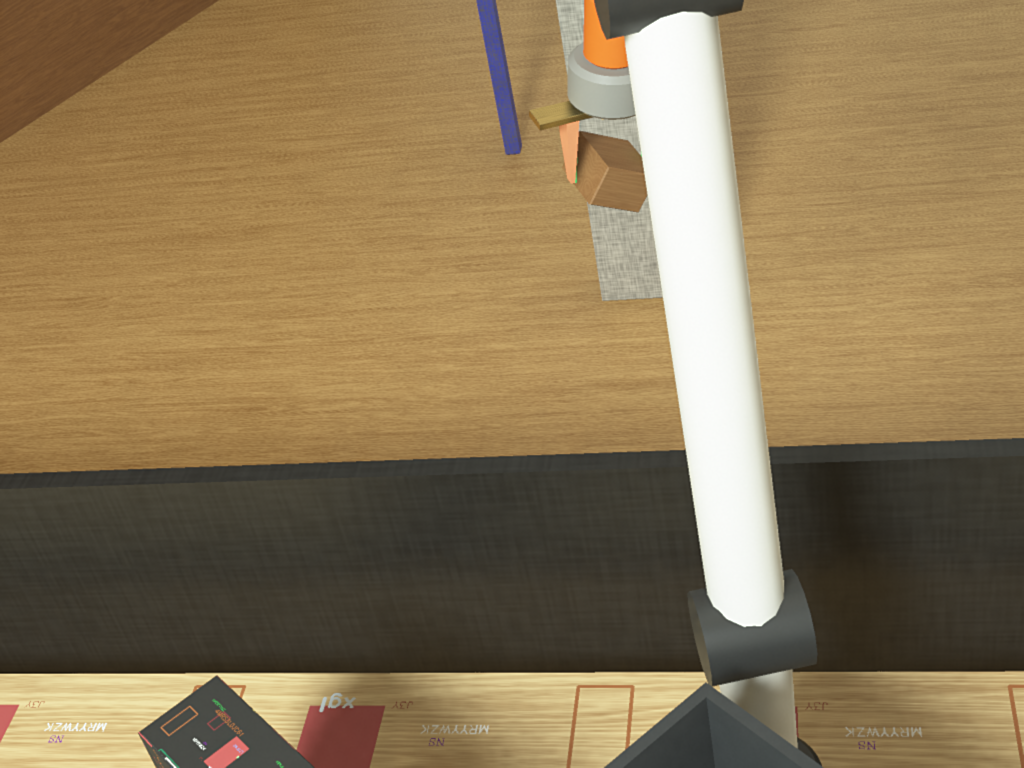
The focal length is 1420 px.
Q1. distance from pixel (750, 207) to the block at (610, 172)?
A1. The 3D distance between pixel (750, 207) and the block at (610, 172) comes to 171.6 cm.

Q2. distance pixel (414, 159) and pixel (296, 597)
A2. Measured point to point, pixel (414, 159) and pixel (296, 597) are 203.8 cm apart.

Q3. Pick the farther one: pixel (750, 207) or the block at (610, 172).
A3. Between pixel (750, 207) and the block at (610, 172), the one lying at greater depth is pixel (750, 207).

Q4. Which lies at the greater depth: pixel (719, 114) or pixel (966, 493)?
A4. In terms of distance to the camera, between pixel (719, 114) and pixel (966, 493) the larger belongs to pixel (966, 493).

